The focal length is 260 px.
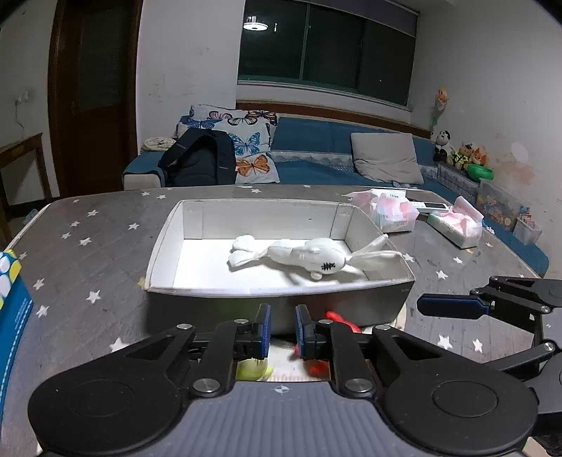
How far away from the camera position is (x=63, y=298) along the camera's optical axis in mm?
261

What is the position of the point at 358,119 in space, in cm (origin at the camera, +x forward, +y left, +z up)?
(226.0, -73.6, 124.8)

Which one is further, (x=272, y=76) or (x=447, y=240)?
(x=272, y=76)

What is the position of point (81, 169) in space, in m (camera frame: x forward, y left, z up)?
(1.827, 1.888, 0.727)

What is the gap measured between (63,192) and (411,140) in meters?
3.149

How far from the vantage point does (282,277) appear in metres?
0.353

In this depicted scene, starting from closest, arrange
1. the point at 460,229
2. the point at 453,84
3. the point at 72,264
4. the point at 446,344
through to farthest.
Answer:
the point at 446,344
the point at 72,264
the point at 460,229
the point at 453,84

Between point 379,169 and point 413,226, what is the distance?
1592 millimetres

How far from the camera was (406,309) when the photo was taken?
1.056 feet

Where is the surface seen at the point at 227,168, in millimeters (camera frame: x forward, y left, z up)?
(1297, 292, 411)

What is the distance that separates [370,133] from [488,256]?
1715mm

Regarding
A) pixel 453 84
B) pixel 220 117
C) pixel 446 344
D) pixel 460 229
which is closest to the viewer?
pixel 446 344

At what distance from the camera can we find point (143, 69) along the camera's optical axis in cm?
141.4

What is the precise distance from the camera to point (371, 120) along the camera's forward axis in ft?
7.505

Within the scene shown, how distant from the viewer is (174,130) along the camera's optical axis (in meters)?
1.760

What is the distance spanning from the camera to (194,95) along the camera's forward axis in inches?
65.33

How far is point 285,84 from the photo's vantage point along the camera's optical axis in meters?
2.150

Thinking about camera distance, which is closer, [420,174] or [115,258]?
[115,258]

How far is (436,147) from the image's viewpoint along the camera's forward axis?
2133mm

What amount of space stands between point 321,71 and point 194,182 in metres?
2.056

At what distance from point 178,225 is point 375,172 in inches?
73.17

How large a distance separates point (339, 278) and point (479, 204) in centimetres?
197.8

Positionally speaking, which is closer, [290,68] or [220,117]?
[220,117]
